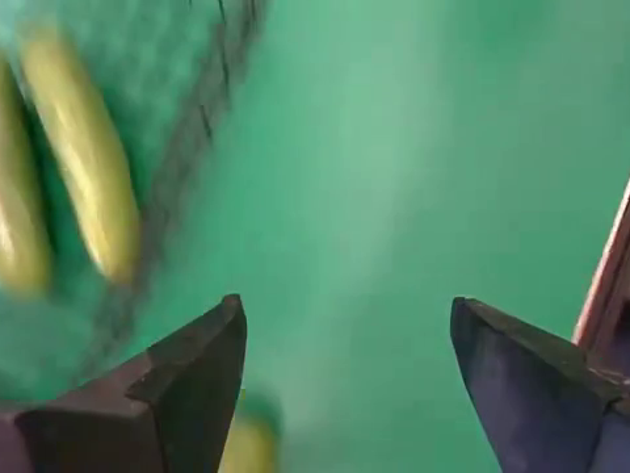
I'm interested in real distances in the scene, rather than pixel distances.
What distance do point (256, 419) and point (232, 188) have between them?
0.543ft

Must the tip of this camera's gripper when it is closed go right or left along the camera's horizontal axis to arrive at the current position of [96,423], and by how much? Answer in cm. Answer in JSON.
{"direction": "left", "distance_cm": 3.3}

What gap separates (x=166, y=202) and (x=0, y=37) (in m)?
0.170

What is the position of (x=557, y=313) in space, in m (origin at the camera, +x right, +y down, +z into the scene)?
(0.175, 0.055, 0.305)

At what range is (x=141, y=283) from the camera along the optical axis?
301 mm

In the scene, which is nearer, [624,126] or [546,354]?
[546,354]

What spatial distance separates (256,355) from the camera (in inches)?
11.88

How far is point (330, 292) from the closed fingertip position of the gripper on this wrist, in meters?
0.195

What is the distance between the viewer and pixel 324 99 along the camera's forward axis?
0.306m

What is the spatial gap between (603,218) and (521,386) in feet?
0.953

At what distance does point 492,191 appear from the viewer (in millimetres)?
306

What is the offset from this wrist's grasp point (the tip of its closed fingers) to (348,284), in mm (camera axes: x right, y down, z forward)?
(14, 14, 194)

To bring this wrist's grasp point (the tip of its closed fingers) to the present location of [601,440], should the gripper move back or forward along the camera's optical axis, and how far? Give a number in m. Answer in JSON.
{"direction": "back", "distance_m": 0.052}

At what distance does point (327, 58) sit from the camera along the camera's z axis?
30.7 cm

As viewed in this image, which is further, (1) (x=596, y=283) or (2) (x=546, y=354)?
(1) (x=596, y=283)

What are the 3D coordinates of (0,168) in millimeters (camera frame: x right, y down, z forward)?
(-199, -43, 266)

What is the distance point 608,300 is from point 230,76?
1.037 feet

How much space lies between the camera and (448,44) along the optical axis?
12.13 inches

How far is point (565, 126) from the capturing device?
30.8 centimetres

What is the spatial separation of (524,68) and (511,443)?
0.991ft

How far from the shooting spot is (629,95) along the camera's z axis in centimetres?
30.9

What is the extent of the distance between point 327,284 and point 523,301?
14.1cm

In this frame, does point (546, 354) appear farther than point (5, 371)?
No

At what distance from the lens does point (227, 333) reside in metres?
0.087

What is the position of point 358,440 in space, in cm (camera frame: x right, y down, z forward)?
(3.1, 14.6, 30.1)
